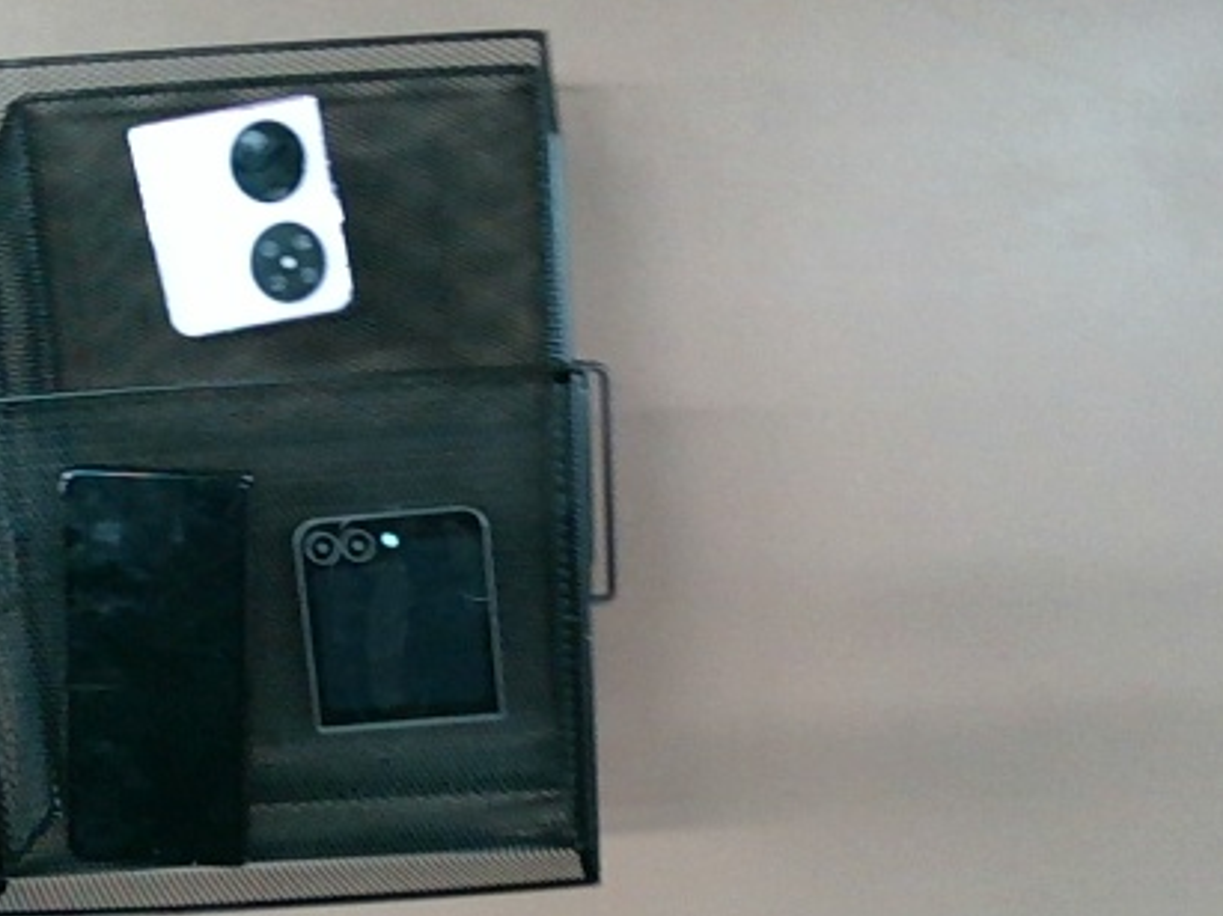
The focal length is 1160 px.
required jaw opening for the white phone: 7.7cm
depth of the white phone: 46.1cm
